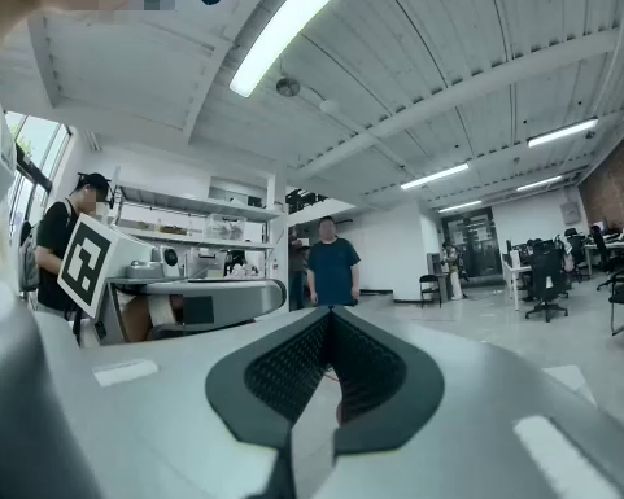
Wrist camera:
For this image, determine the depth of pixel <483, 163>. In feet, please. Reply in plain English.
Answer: Pixel <483, 163> is at a depth of 8.7 ft.
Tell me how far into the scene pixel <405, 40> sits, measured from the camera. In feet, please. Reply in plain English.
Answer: Judging by eye, pixel <405, 40> is 3.2 ft from the camera.
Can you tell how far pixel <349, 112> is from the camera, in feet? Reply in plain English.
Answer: The scene depth at pixel <349, 112> is 6.4 ft.
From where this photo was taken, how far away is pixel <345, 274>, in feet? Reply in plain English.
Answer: In this image, the depth of pixel <345, 274> is roughly 7.4 ft.
